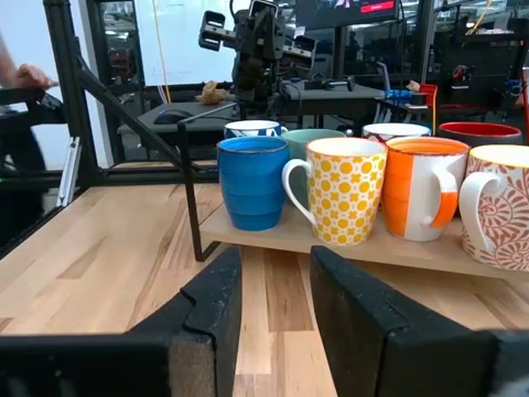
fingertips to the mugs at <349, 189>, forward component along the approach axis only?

24.7 centimeters.

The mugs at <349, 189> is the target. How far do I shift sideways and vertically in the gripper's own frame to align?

Right: 9.3 centimeters and down: 6.1 centimeters.

